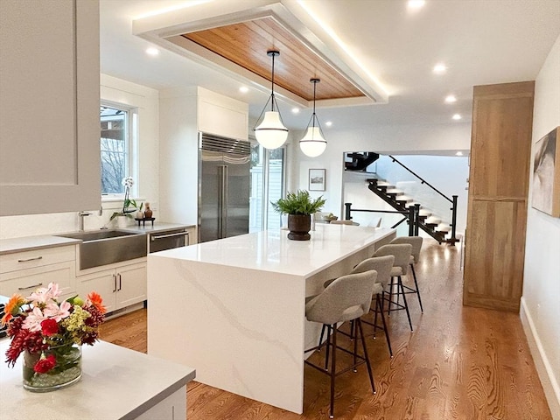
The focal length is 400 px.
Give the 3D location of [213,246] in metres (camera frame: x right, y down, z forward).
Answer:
(-0.56, 0.30, 3.33)

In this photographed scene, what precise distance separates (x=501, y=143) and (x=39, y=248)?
4838 mm

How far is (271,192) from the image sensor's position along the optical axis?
8.65 meters

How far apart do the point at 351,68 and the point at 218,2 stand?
1572mm

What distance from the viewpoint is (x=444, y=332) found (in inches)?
154

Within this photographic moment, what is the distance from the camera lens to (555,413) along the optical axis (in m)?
2.48

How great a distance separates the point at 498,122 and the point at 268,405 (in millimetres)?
3962

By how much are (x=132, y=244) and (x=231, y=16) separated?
102 inches

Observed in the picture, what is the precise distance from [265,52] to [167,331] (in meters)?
2.52

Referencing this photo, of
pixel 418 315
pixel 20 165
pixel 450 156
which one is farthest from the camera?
pixel 450 156

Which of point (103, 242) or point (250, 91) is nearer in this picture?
point (103, 242)

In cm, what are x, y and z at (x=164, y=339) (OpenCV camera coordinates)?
(-84, 95, 291)

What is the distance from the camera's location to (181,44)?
330cm

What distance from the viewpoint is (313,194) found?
8.91 meters

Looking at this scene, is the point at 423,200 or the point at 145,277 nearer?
the point at 145,277

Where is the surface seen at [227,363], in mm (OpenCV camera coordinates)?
(-361, 1048, 2711)

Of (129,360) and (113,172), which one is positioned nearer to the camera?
(129,360)

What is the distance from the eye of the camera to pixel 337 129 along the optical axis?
845 cm

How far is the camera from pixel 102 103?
475 cm

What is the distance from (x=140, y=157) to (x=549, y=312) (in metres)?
4.57

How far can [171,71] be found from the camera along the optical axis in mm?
4352

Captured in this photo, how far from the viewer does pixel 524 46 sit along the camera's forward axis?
3.41 meters

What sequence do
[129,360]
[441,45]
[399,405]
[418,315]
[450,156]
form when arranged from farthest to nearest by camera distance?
[450,156] → [418,315] → [441,45] → [399,405] → [129,360]
